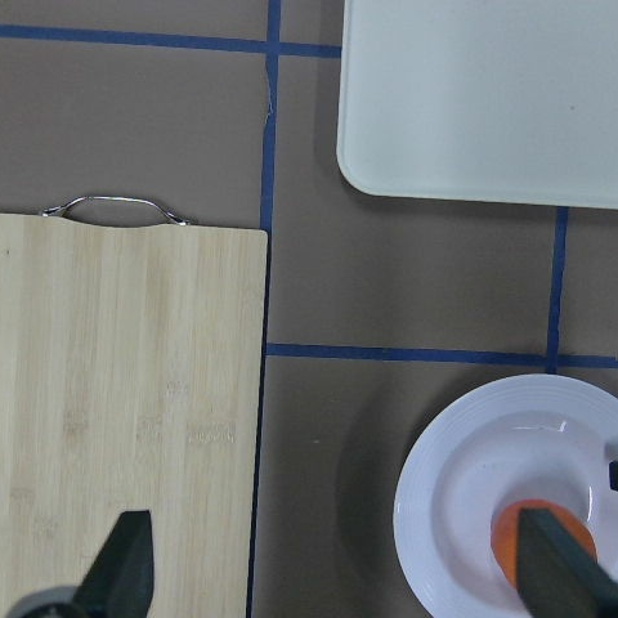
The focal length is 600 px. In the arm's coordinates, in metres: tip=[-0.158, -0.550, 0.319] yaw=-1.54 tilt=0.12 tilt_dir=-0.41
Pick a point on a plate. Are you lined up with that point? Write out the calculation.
Plate: pixel (527, 437)
Going straight down, the gripper lands at: (281, 381)
Error right in the image ≈ 0.198 m
Error up in the image ≈ -0.049 m
Image right, in the arm's axes = (cos(yaw), sin(yaw)) = (cos(-1.54), sin(-1.54)) = (0.031, -1.000)
Image up, in the arm's axes = (-sin(yaw), cos(yaw)) = (1.000, 0.031)
Move = error right · image right + error up · image up = 0.198 · (0.031, -1.000) + (-0.049) · (1.000, 0.031) = (-0.043, -0.200) m
Target = tip + move = (-0.158, -0.550) + (-0.043, -0.200) = (-0.201, -0.750) m
Length of the move = √((-0.043)² + (-0.200)²) = 0.205 m
Lined up (within 0.02 m)? 0.205 ≥ 0.02, so no
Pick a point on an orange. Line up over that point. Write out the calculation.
Orange: pixel (506, 527)
Going straight down, the gripper lands at: (281, 381)
Error right in the image ≈ 0.174 m
Error up in the image ≈ -0.117 m
Image right, in the arm's axes = (cos(yaw), sin(yaw)) = (cos(-1.54), sin(-1.54)) = (0.031, -1.000)
Image up, in the arm's axes = (-sin(yaw), cos(yaw)) = (1.000, 0.031)
Move = error right · image right + error up · image up = 0.174 · (0.031, -1.000) + (-0.117) · (1.000, 0.031) = (-0.112, -0.178) m
Target = tip + move = (-0.158, -0.550) + (-0.112, -0.178) = (-0.270, -0.728) m
Length of the move = √((-0.112)² + (-0.178)²) = 0.210 m
Already lined up (within 0.02 m)? 0.210 ≥ 0.02, so no
